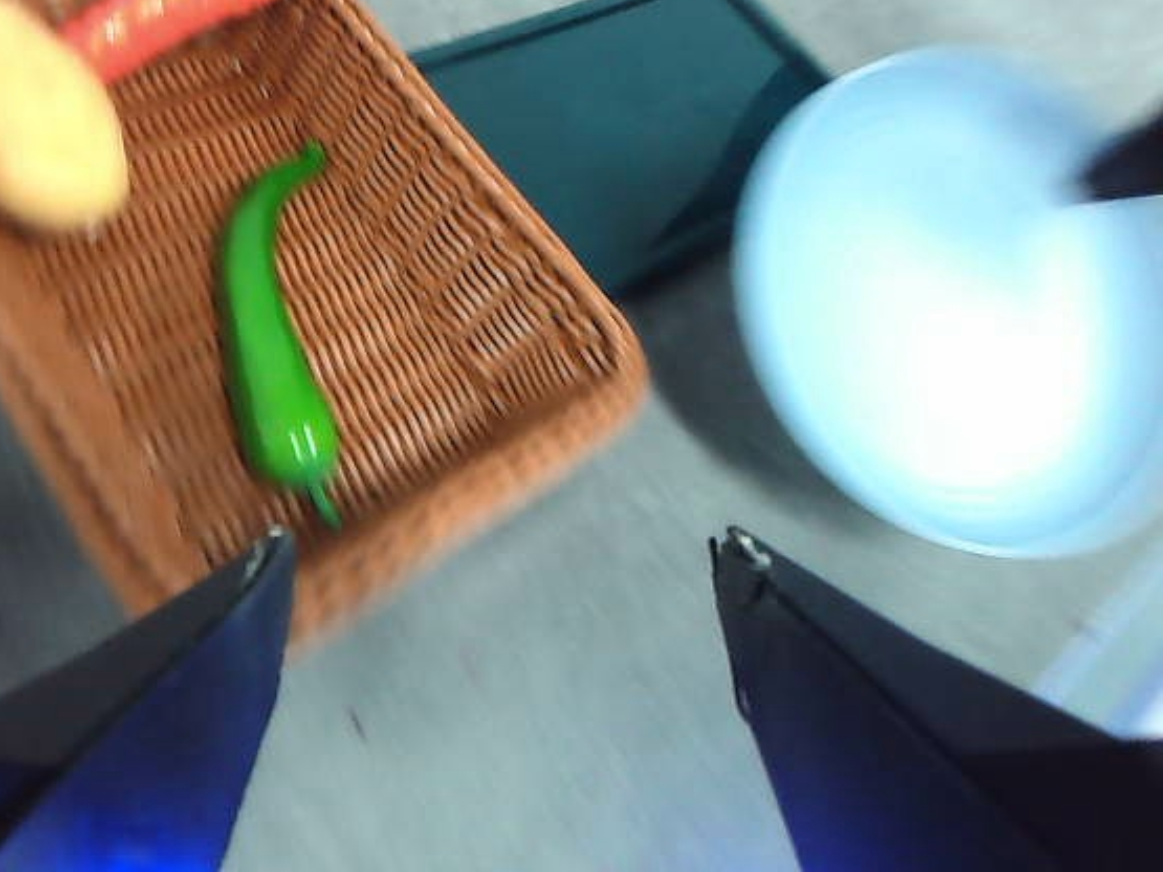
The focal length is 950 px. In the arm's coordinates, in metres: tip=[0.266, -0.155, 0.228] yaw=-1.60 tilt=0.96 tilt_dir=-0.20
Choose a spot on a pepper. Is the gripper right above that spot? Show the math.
Pepper: pixel (273, 349)
Spot straight below the gripper: (349, 813)
Error right in the image ≈ -0.045 m
Error up in the image ≈ 0.140 m
Image right, in the arm's axes = (cos(yaw), sin(yaw)) = (cos(-1.60), sin(-1.60)) = (-0.029, -1.000)
Image up, in the arm's axes = (-sin(yaw), cos(yaw)) = (1.000, -0.029)
Move = error right × image right + error up × image up = -0.045 × (-0.029, -1.000) + 0.140 × (1.000, -0.029) = (0.141, 0.041) m
New position = tip + move = (0.266, -0.155) + (0.141, 0.041) = (0.407, -0.114) m
Distance to move = √(0.141² + 0.041²) = 0.147 m
Lined up (within 0.02 m)? 0.147 ≥ 0.02, so no
